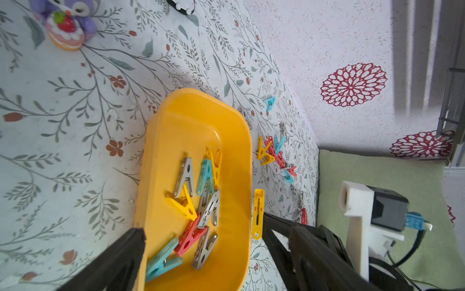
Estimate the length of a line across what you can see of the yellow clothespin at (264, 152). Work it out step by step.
Real span ≈ 7.2 cm
Edges: (260, 136), (267, 163)
Apparent span = √((267 − 260)² + (163 − 136)²) = 28 px
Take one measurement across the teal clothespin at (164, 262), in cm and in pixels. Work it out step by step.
Real span ≈ 2.7 cm
Edges: (156, 254), (171, 269)
Apparent span = √((171 − 156)² + (269 − 254)²) = 21 px
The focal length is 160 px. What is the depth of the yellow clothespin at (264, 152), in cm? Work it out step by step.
Distance from the camera = focal length × real span ÷ apparent span = 160 × 7.2 ÷ 28 = 41.1 cm
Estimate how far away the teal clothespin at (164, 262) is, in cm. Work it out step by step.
Distance from the camera = focal length × real span ÷ apparent span = 160 × 2.7 ÷ 21 = 20.6 cm
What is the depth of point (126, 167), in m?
0.198
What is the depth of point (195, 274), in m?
0.233
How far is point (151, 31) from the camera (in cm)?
23.9
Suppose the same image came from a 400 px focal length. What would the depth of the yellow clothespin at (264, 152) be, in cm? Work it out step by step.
Distance from the camera = focal length × real span ÷ apparent span = 400 × 7.2 ÷ 28 = 102.9 cm
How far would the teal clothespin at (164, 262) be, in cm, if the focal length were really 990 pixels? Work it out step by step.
Distance from the camera = focal length × real span ÷ apparent span = 990 × 2.7 ÷ 21 = 127.3 cm
